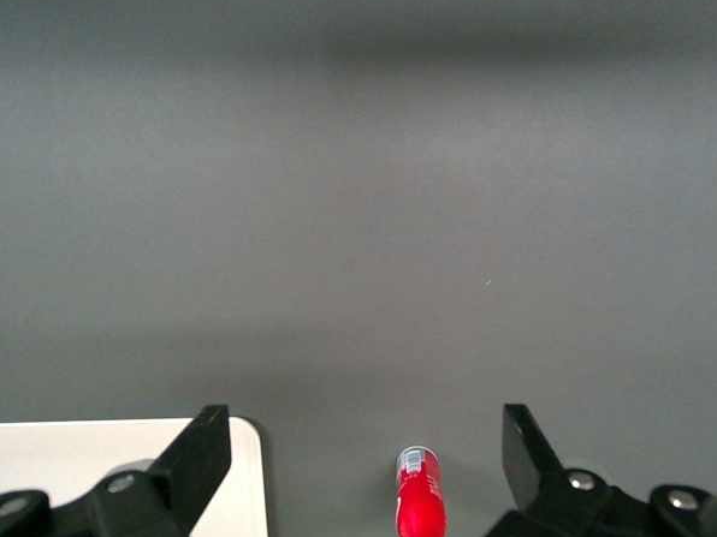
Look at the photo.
Operator: In this image, is the red bottle less than 16cm from the tips of the fingers?
Robot: No.
